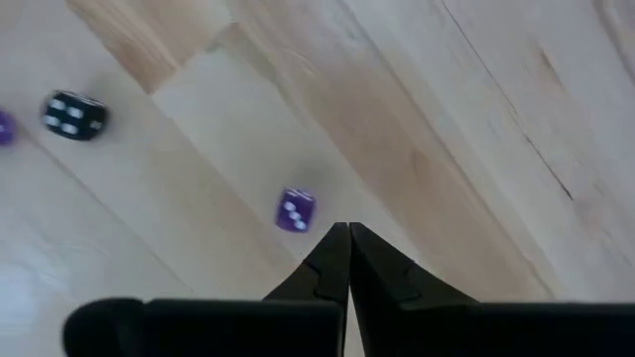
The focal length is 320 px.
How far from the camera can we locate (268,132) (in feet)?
0.42

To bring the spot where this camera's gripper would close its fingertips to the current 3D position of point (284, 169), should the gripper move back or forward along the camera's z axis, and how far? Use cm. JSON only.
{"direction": "forward", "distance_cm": 2.1}

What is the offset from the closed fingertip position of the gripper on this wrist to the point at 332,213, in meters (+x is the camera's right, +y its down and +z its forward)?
(-0.005, -0.004, 0.026)

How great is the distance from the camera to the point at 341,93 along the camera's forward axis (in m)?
0.13

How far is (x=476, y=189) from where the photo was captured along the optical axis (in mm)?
136

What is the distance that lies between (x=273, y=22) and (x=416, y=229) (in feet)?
0.33

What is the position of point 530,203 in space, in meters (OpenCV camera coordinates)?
(0.092, 0.010, 0.139)

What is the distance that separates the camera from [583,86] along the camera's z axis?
13.0cm

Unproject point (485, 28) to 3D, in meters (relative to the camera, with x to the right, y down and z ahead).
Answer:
(0.065, -0.059, 0.124)

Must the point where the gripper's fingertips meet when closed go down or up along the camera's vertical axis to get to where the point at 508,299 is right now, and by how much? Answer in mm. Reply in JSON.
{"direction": "down", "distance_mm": 37}

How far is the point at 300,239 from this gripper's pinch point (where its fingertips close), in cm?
3.3

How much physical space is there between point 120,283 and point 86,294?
15mm

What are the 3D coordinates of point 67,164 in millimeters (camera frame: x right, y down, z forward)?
(-98, -6, 125)

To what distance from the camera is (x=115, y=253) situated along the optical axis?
13.3 centimetres

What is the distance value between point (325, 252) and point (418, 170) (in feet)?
0.23

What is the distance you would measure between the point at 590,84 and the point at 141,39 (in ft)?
0.58

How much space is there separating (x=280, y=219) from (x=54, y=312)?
0.11 metres

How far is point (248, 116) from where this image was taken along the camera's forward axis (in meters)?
0.12

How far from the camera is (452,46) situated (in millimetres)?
124

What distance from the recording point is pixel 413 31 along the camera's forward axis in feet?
0.40

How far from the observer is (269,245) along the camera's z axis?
0.14 metres
